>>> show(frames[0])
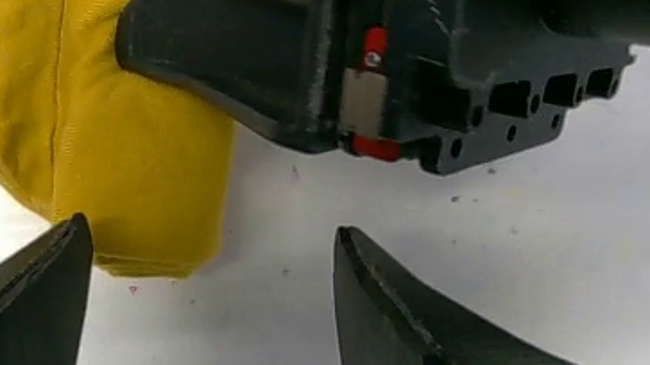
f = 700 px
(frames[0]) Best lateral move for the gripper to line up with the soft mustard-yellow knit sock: left.
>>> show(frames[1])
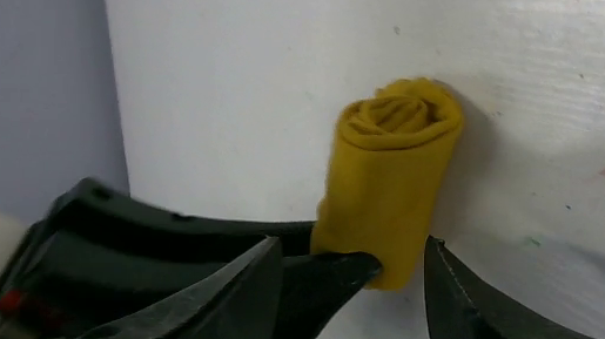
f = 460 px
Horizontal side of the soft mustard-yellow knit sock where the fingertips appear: left
